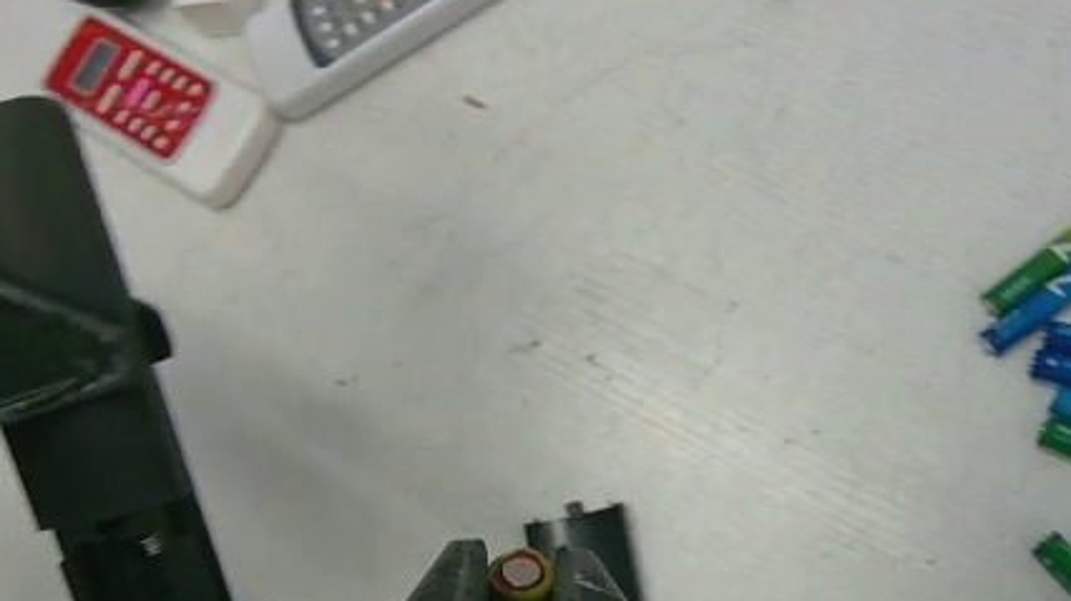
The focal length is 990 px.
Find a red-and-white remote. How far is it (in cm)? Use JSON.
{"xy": [199, 129], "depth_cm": 44.4}
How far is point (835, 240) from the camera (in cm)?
36.4
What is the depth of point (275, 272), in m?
0.435
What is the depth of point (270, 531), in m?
0.411
